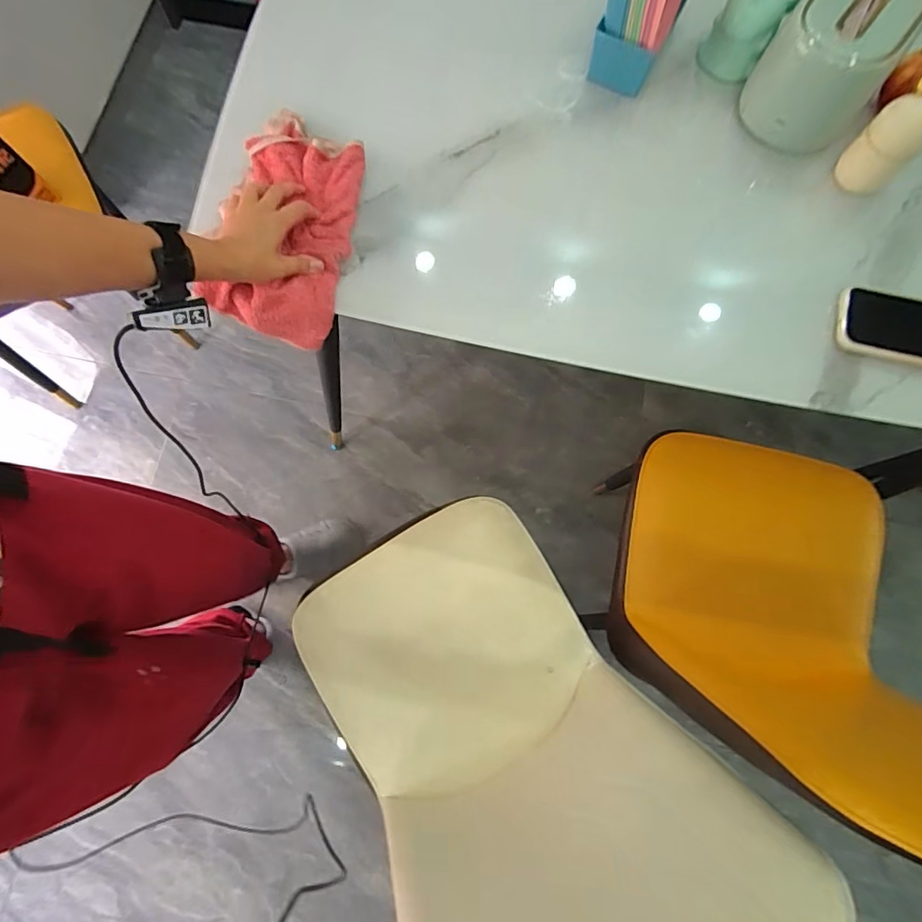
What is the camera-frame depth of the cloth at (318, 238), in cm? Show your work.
Edges: (324, 140), (255, 332)
Actual span across the line of sight ≈ 23.8 cm
Span in the image = √((324 − 255)² + (332 − 140)²) = 204 px
Focal length ≈ 510 px
Depth = focal length × actual span ÷ span in the image = 510 × 23.8 ÷ 204 = 59.5 cm
